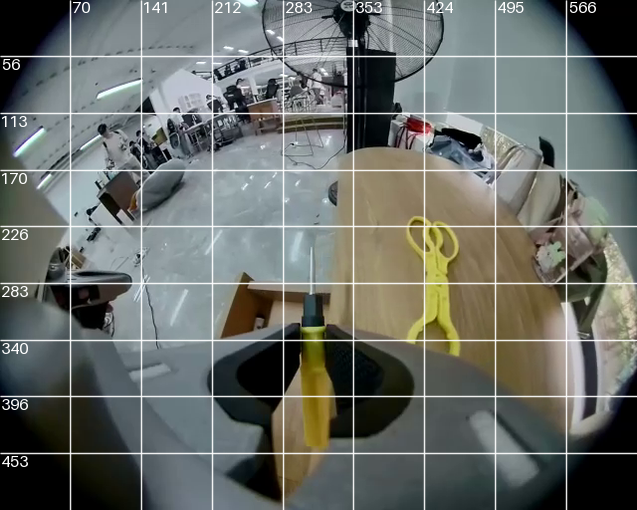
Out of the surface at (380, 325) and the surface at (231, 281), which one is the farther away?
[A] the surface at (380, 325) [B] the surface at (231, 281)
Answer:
[B] the surface at (231, 281)
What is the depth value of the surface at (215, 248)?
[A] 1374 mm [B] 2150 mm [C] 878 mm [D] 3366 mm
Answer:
[C] 878 mm
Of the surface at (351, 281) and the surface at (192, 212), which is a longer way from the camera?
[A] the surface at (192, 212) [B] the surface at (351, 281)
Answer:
[A] the surface at (192, 212)
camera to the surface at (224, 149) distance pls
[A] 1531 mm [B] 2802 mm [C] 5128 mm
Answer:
[B] 2802 mm
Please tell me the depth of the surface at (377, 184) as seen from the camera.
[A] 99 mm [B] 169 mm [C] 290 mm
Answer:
[C] 290 mm
